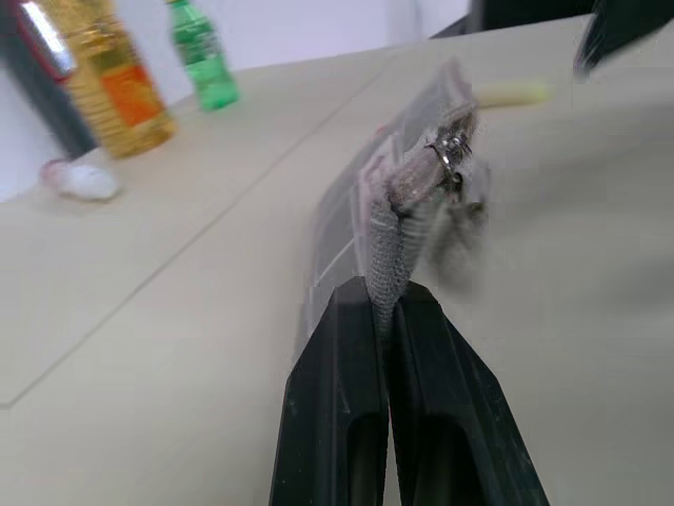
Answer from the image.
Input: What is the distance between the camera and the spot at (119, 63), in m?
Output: The camera is 0.460 m from the spot at (119, 63).
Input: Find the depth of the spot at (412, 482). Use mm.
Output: It's 67 mm away.
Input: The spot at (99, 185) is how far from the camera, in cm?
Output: Around 39.2 cm.
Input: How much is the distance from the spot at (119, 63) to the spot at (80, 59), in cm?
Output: Just about 3.7 cm.
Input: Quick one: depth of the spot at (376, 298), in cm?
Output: The depth is 7.5 cm.
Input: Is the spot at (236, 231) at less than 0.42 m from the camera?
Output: yes
